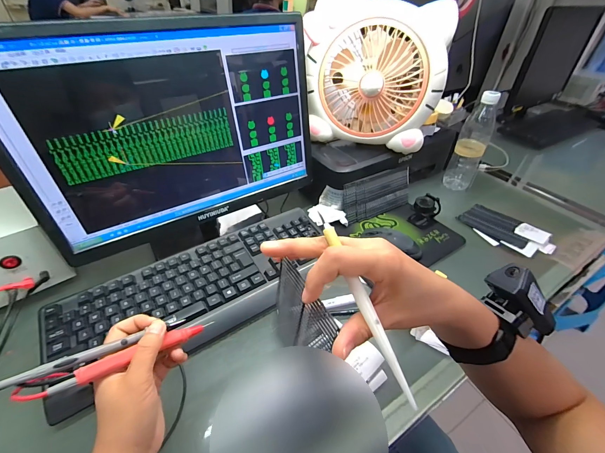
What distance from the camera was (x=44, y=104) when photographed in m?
0.729

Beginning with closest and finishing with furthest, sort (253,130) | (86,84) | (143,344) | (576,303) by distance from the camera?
(143,344), (253,130), (86,84), (576,303)

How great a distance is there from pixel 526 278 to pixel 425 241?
0.332 m

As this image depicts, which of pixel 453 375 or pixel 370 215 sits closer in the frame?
pixel 453 375

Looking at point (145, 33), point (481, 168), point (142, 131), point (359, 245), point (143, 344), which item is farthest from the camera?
point (481, 168)

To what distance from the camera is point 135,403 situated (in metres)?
0.247

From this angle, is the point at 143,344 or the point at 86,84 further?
the point at 86,84

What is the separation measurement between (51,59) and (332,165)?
428mm

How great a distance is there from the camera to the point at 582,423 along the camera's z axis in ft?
0.870

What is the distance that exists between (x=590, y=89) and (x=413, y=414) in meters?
1.698

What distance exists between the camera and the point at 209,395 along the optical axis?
34.5 cm

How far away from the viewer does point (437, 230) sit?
59.8 centimetres

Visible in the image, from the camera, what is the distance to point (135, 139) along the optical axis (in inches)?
15.67

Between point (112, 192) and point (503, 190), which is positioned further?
point (503, 190)

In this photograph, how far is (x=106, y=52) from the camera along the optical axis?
13.46 inches

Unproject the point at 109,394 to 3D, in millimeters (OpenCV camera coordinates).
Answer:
(-168, 147, 247)

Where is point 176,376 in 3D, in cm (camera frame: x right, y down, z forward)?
(-15.7, 18.7, 35.2)

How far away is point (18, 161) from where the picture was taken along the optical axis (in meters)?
0.343

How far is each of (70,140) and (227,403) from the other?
38.5 centimetres

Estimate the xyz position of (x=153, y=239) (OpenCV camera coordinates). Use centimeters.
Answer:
(-27.4, 2.3, 52.0)

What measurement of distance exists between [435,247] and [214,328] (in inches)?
17.10

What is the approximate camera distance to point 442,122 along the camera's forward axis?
77.1cm

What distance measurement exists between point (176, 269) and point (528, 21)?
1.962m
